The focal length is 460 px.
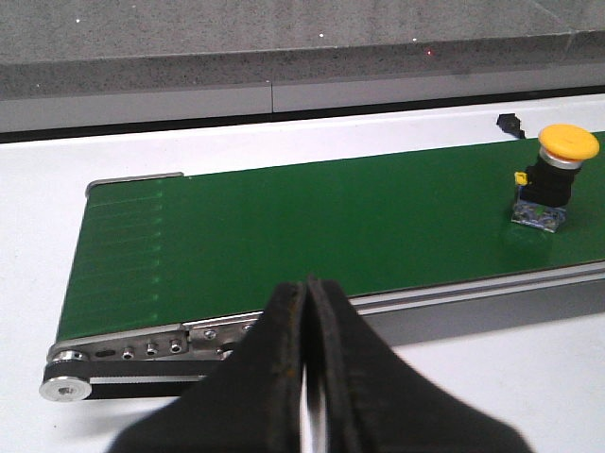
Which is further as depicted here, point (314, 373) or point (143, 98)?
point (143, 98)

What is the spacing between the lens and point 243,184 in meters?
0.393

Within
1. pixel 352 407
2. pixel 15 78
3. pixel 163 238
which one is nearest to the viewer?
pixel 352 407

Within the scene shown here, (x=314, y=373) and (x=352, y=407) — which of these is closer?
(x=352, y=407)

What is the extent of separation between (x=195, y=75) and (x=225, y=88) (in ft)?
0.134

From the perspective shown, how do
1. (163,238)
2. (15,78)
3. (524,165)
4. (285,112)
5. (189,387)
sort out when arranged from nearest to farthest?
1. (189,387)
2. (163,238)
3. (524,165)
4. (15,78)
5. (285,112)

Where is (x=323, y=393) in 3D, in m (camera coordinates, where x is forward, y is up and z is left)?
(0.086, -0.035, -0.004)

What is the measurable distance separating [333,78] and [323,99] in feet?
0.118

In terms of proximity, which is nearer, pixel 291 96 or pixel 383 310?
pixel 383 310

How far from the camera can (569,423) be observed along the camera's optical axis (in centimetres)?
31.6

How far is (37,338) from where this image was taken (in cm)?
36.0

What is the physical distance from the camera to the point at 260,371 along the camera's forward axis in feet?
0.244

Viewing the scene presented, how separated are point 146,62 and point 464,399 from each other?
44.8 cm

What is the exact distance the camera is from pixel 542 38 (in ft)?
1.852

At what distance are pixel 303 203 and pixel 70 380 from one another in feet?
0.659

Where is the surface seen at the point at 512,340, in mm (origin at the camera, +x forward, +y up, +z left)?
(362, -105, -162)

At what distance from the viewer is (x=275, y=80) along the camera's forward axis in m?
0.551

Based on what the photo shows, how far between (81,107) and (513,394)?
0.521 metres

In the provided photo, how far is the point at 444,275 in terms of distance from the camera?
32.5 centimetres

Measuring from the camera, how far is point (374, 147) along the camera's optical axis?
0.552 m

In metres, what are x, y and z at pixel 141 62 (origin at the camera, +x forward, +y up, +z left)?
(0.509, 0.156, 0.177)

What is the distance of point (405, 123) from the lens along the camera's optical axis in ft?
1.937

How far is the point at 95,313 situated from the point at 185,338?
60 mm
